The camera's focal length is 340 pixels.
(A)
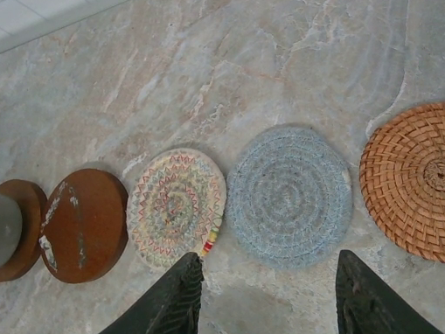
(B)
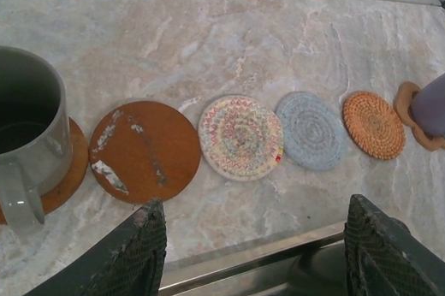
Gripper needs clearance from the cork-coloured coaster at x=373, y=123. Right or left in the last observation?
left
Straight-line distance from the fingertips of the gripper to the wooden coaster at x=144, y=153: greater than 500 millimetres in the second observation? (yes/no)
No
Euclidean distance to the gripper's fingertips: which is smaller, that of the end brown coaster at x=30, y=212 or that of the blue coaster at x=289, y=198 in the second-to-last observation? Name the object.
blue coaster
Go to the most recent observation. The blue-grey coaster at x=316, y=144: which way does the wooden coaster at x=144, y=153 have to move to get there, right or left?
right
